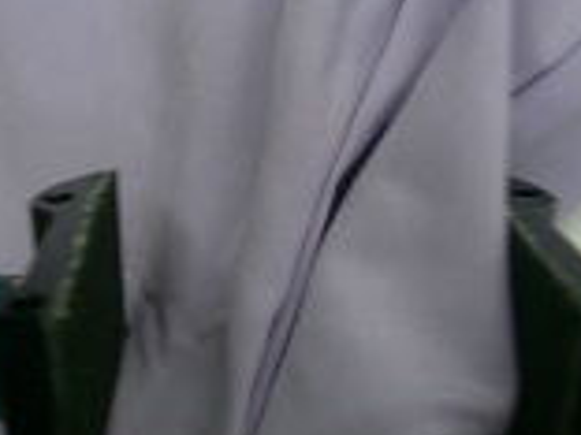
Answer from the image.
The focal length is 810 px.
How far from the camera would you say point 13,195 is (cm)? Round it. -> Approximately 13 cm.
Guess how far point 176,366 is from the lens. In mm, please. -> The camera is 107 mm from point 176,366.
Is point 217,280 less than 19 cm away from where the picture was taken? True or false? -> True.
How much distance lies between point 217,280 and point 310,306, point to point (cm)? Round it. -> About 2 cm apart.
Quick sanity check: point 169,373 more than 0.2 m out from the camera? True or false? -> False.
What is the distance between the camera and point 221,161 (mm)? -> Point 221,161 sits about 118 mm away.
